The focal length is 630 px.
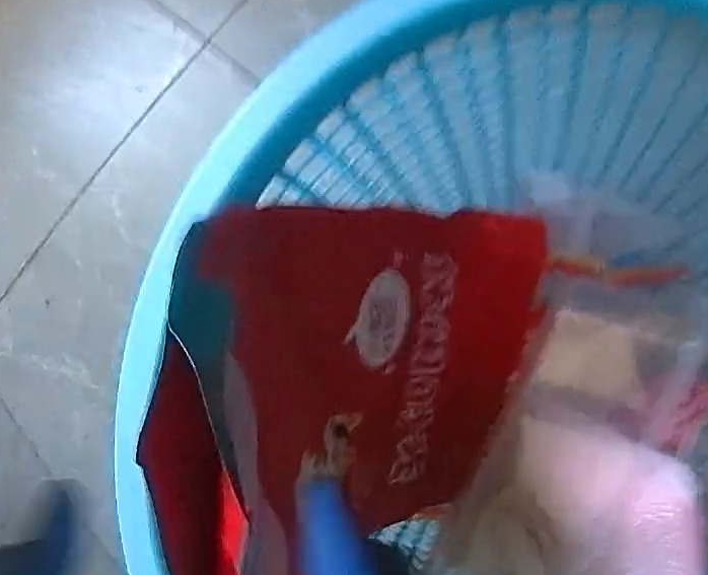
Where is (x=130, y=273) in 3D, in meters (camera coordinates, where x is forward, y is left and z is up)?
(0.391, 0.145, 0.011)

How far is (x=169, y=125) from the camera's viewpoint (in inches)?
15.41

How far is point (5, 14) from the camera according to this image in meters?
0.438

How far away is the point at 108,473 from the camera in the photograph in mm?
386

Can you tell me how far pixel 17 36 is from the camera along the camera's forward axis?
432mm

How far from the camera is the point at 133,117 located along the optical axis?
0.398m

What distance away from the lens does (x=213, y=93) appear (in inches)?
15.19

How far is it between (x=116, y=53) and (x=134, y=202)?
0.118m

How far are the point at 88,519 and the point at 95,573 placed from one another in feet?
0.137

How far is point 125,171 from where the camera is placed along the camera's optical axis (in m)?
0.397

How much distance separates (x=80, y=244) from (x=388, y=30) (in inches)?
12.68

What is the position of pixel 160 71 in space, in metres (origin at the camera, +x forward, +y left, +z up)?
(0.397, 0.125, 0.151)

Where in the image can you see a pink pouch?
(627, 542)

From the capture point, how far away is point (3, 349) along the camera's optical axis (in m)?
0.412

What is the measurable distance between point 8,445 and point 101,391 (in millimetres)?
102
